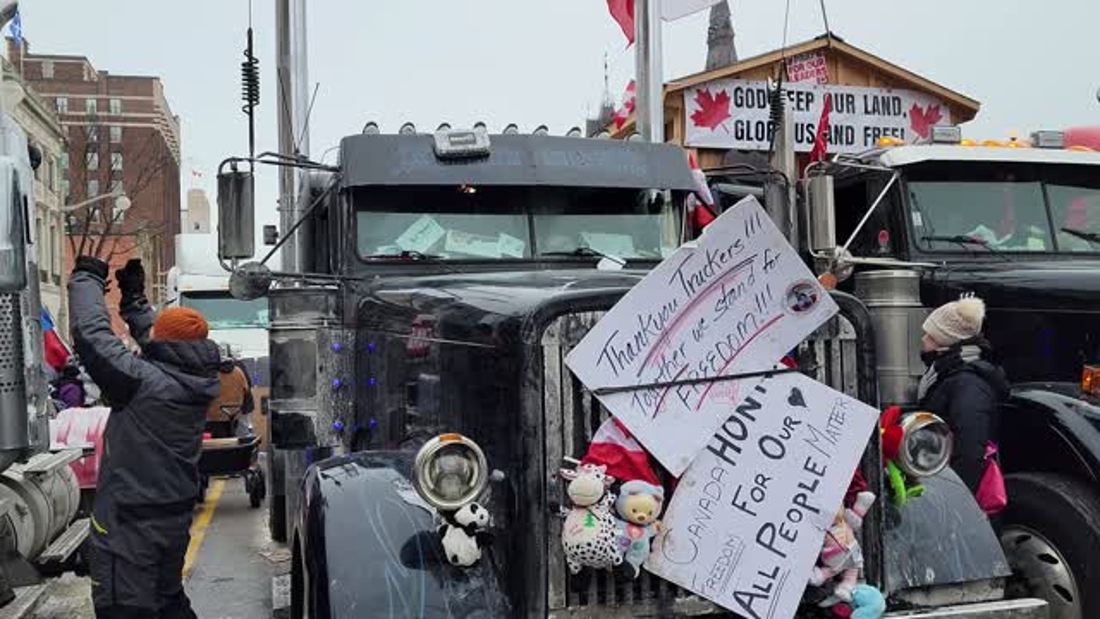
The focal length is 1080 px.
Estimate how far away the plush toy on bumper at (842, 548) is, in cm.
348.6
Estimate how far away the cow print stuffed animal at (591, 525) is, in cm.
317.8
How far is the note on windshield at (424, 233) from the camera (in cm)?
520.3
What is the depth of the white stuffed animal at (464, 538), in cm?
325.8
